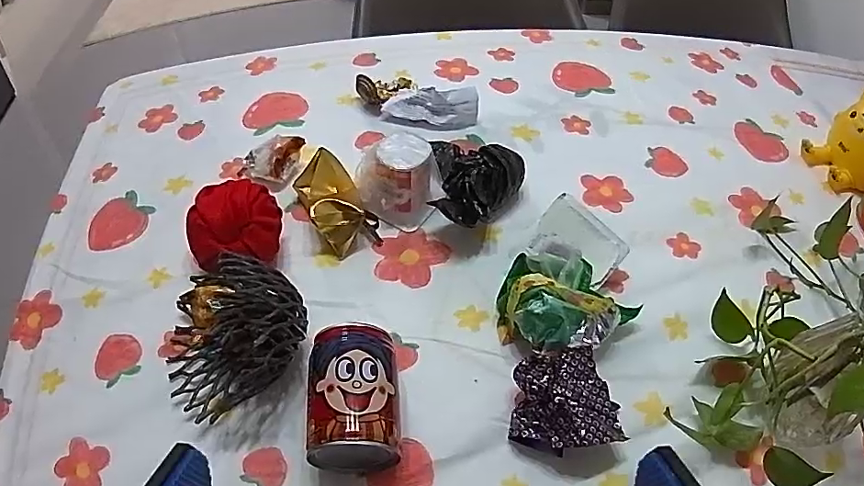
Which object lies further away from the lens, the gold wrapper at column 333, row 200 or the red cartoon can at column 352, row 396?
The gold wrapper, I'd say.
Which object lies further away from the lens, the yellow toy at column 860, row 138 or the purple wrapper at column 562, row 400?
The yellow toy, I'd say.
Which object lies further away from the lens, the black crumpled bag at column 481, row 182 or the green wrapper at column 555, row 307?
The black crumpled bag, I'd say.
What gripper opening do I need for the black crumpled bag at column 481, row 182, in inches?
3.0 inches wide.
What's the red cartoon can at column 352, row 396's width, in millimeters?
I'd say 61 millimeters.
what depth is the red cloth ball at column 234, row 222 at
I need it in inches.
17.6 inches, roughly.
